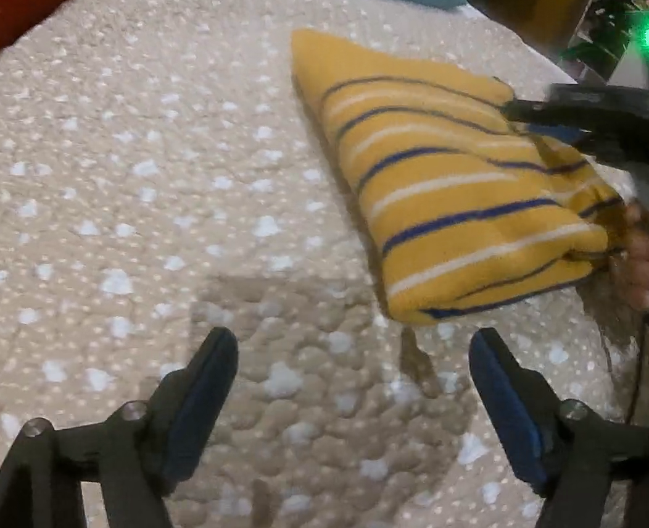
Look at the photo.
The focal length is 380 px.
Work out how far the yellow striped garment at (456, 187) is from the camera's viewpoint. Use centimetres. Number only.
19.7

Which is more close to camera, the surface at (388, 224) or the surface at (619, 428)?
surface at (619, 428)

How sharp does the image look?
It is somewhat soft and blurry, especially toward the right side.

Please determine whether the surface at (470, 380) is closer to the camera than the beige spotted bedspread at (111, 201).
Yes.

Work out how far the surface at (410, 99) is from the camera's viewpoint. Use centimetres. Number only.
23.5

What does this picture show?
It shows a folded yellow striped cloth item on a spotted beige surface, with black gripper fingers in the foreground and another dark device at the right.

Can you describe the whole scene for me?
A folded yellow knit item with navy and white stripes lies on a beige cover with pale spots. Two dark gripper fingers reach in from the bottom of the view, and another black device and part of a hand appear at the right edge. A small green light glows in the top right corner.

